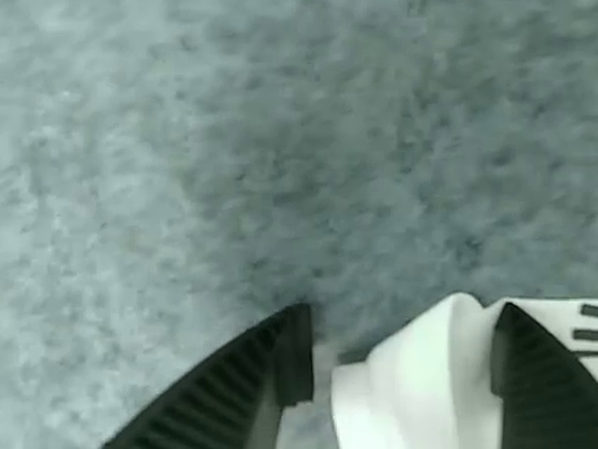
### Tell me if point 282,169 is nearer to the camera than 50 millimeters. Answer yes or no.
no

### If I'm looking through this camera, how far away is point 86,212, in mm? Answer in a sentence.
Relative to the camera, point 86,212 sits at a depth of 127 millimeters.

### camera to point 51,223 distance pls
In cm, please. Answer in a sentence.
In camera coordinates, point 51,223 has a depth of 13 centimeters.

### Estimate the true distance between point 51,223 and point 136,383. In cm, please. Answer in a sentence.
Point 136,383 lies at a distance from point 51,223 of about 4 centimeters.

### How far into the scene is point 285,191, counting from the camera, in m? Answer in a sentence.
The camera sees point 285,191 at a depth of 0.12 meters.

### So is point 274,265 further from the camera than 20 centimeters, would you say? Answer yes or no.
no

